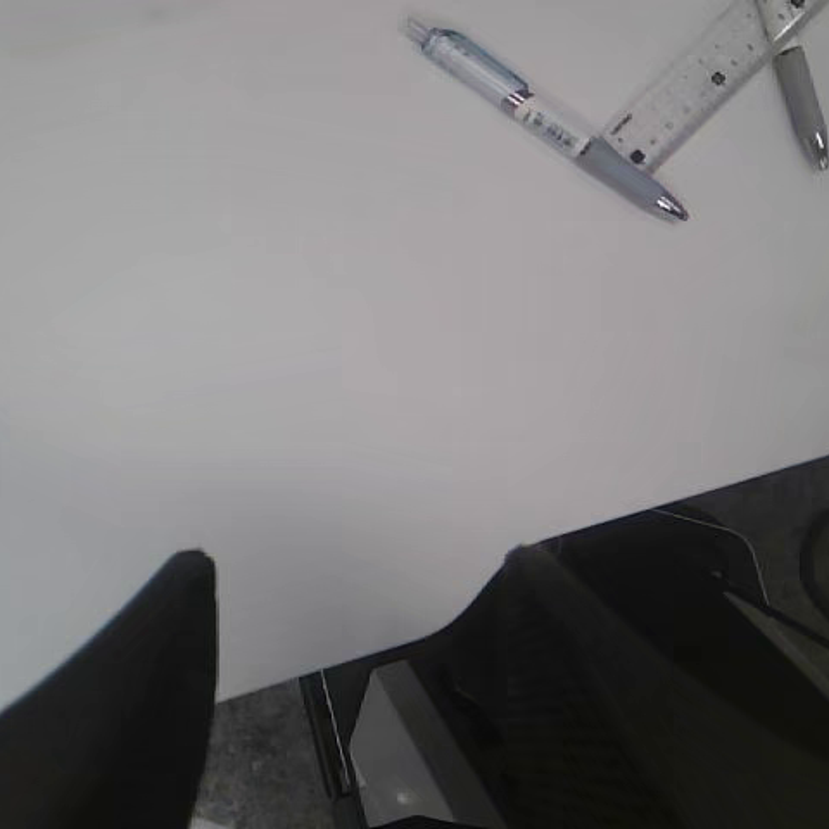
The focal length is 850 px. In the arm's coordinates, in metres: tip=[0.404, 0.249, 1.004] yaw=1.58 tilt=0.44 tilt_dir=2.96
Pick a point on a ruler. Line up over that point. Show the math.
Ruler: at (650, 128)
Spot straight below the gripper: (299, 499)
Offset right in the image ≈ 0.155 m
Offset up in the image ≈ 0.165 m
Image right, in the arm's axes = (cos(yaw), sin(yaw)) = (cos(1.58), sin(1.58)) = (-0.009, 1.000)
Image up, in the arm's axes = (-sin(yaw), cos(yaw)) = (-1.000, -0.009)
Move = offset right × image right + offset up × image up = 0.155 × (-0.009, 1.000) + 0.165 × (-1.000, -0.009) = (-0.166, 0.154) m
New position = tip + move = (0.404, 0.249) + (-0.166, 0.154) = (0.238, 0.403) m
Distance to move = √((-0.166)² + 0.154²) = 0.226 m
Lined up before the move (within 0.02 m)? 0.226 ≥ 0.02, so no
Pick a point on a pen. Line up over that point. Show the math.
Pen: at (448, 47)
Spot straight below the gripper: (299, 499)
Offset right in the image ≈ 0.062 m
Offset up in the image ≈ 0.194 m
Image right, in the arm's axes = (cos(yaw), sin(yaw)) = (cos(1.58), sin(1.58)) = (-0.009, 1.000)
Image up, in the arm's axes = (-sin(yaw), cos(yaw)) = (-1.000, -0.009)
Move = offset right × image right + offset up × image up = 0.062 × (-0.009, 1.000) + 0.194 × (-1.000, -0.009) = (-0.195, 0.060) m
New position = tip + move = (0.404, 0.249) + (-0.195, 0.060) = (0.209, 0.309) m
Distance to move = √((-0.195)² + 0.060²) = 0.204 m
Lined up before the move (within 0.02 m)? 0.204 ≥ 0.02, so no
